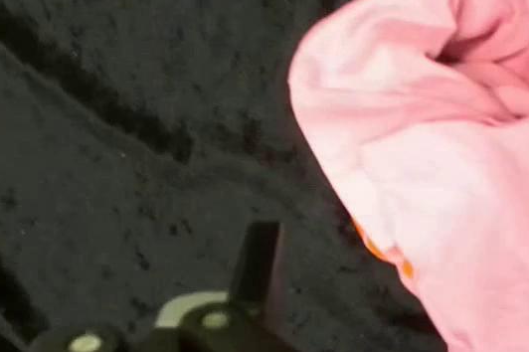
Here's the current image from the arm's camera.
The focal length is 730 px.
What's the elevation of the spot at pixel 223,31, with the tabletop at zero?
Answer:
0 mm
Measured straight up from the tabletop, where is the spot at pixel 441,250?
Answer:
51 mm
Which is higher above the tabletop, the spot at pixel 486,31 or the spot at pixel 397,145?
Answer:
the spot at pixel 397,145
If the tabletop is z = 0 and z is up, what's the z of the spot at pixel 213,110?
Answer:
0 mm
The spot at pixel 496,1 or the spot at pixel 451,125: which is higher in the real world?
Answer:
the spot at pixel 451,125
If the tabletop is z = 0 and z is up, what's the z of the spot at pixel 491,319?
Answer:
47 mm
